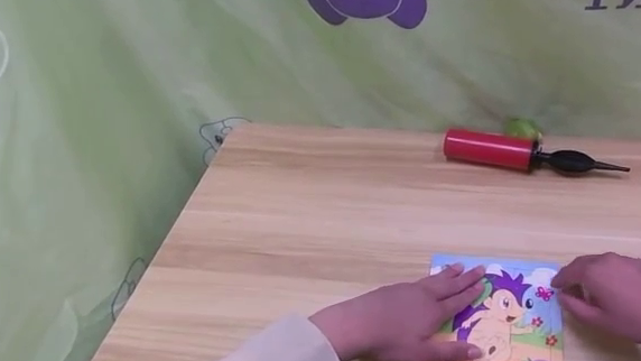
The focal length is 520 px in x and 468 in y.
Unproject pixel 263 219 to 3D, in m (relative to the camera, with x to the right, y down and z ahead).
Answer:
(-0.069, 0.055, 0.714)

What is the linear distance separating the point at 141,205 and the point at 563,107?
22.66 inches

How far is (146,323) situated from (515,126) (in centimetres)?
52.3

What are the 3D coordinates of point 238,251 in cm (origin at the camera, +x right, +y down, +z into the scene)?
(-9.5, 9.5, 68.6)

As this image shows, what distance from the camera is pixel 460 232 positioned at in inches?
24.60

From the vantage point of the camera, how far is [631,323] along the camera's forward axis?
0.399 meters

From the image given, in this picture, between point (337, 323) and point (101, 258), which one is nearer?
point (337, 323)

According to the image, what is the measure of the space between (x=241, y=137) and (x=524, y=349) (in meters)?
0.523

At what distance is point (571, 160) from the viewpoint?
63.3cm

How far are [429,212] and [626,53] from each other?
1.048ft

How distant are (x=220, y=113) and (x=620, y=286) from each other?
2.011 ft

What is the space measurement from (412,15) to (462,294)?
0.357 metres

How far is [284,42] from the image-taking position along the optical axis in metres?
0.694

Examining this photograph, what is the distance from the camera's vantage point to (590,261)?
45.2 centimetres

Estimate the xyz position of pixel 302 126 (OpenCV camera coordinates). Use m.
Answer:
(-0.025, -0.092, 0.815)

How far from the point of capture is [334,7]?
588 mm

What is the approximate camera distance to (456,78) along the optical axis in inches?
26.16

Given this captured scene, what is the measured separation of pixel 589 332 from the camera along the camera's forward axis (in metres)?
0.533

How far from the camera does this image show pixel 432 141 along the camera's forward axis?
2.431 ft
